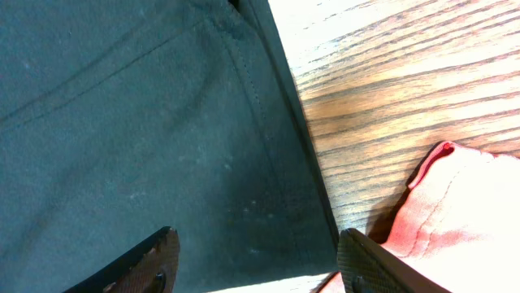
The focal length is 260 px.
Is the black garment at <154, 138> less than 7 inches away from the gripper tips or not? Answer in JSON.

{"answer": true}

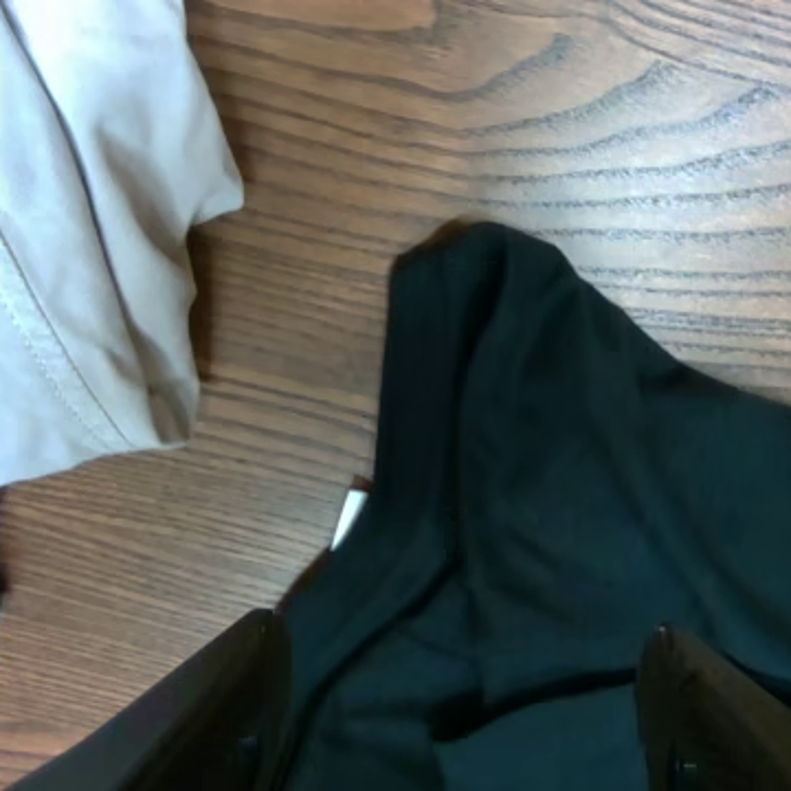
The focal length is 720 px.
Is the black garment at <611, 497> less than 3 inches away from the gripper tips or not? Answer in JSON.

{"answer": false}

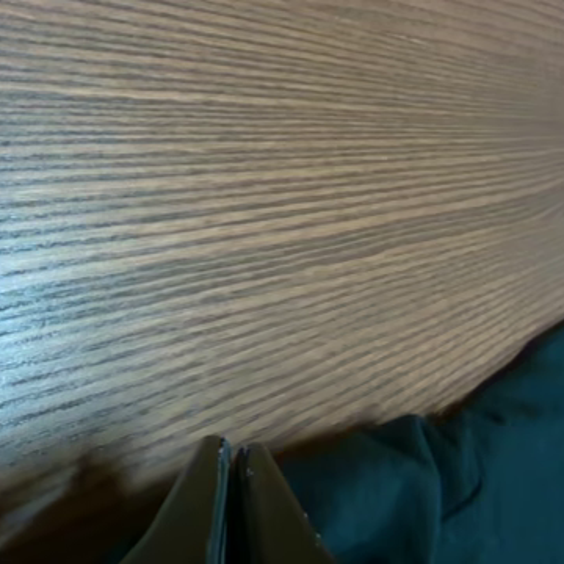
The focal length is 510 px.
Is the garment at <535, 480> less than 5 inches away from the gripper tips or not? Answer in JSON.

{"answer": false}

